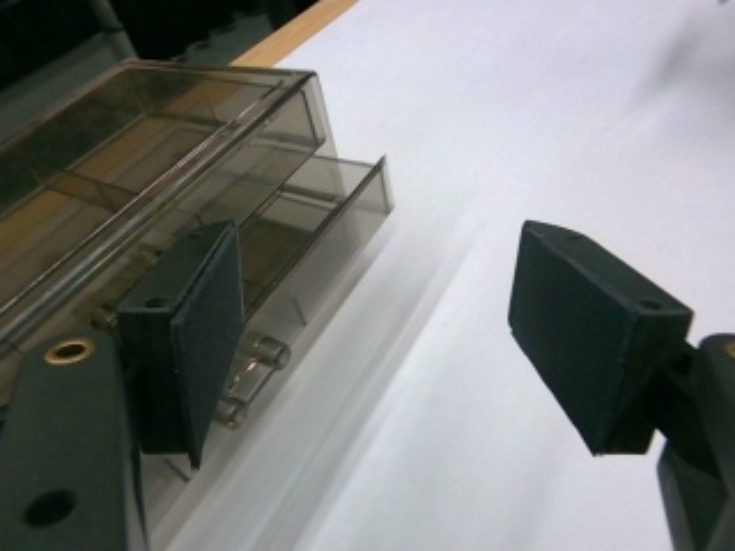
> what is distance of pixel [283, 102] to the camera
Approx. 7.9 inches.
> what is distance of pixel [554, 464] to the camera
Approx. 7.4 inches.
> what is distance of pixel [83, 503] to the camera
Approx. 1.9 inches.
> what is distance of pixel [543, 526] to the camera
Approx. 6.8 inches.
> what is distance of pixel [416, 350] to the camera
Approx. 9.1 inches.
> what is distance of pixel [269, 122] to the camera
Approx. 7.7 inches.
